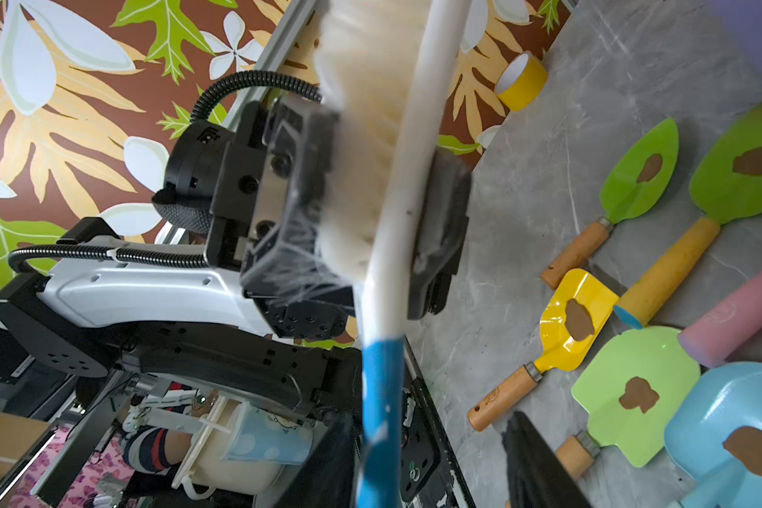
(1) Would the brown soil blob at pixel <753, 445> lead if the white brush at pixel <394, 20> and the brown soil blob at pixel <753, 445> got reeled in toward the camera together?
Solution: no
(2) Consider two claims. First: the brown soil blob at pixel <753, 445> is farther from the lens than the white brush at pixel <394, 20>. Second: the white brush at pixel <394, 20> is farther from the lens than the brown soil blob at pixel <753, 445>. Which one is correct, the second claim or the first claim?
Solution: the first claim
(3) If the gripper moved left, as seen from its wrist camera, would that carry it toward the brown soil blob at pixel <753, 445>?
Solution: no
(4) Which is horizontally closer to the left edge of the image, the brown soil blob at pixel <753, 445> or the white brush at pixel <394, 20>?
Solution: the white brush
